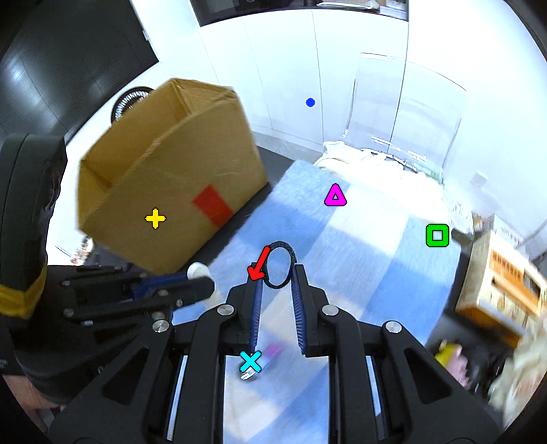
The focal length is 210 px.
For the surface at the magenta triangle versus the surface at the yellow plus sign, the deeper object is the surface at the magenta triangle.
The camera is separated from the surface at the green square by 29.2 cm.
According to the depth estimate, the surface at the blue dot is 107.0 cm from the camera.
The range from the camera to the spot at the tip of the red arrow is 10.5 cm.
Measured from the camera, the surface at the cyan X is 26.2 cm away.
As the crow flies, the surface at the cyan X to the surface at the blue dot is 121.8 cm.
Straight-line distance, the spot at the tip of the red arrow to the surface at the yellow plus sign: 22.8 cm.
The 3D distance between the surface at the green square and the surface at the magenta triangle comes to 21.2 cm.
